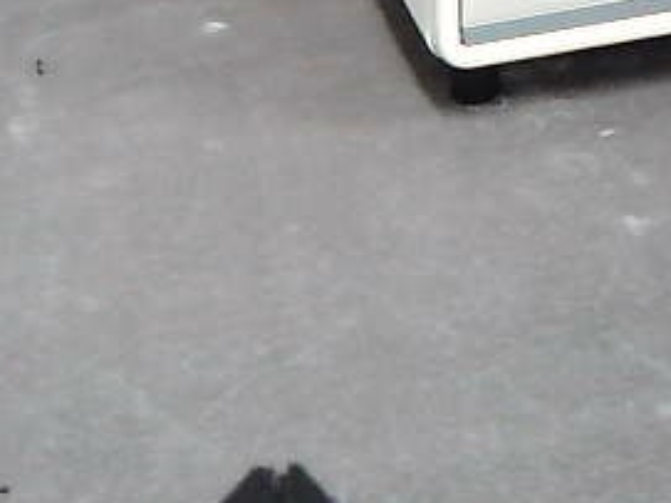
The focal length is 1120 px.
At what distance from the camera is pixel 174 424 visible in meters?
0.286

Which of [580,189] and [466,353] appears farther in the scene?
[580,189]

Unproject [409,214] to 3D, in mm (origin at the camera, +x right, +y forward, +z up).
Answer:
(23, 352, 12)

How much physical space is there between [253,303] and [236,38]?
175mm

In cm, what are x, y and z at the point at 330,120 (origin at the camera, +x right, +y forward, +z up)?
(-0.2, 40.4, 4.7)

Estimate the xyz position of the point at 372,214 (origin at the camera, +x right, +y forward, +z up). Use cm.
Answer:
(1.2, 35.4, 1.2)

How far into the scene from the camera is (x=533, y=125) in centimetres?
38.8

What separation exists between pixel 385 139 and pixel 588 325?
0.115 metres

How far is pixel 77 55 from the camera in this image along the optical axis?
0.464 m

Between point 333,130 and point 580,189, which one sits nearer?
point 580,189

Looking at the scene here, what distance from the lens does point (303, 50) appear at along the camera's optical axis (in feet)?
1.475

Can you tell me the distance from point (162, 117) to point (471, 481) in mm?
209

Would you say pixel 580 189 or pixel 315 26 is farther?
pixel 315 26

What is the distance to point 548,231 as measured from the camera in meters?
0.339

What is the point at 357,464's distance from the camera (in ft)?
0.885

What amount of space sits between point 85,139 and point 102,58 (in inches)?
2.57

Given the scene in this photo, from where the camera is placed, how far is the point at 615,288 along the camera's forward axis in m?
0.315

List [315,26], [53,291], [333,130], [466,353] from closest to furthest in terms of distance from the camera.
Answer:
[466,353] < [53,291] < [333,130] < [315,26]

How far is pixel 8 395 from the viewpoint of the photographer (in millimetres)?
299

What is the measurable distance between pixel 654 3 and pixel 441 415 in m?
0.170

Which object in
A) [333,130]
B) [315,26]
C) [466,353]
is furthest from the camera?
[315,26]

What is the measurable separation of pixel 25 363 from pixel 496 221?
14.6 centimetres

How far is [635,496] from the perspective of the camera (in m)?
0.256
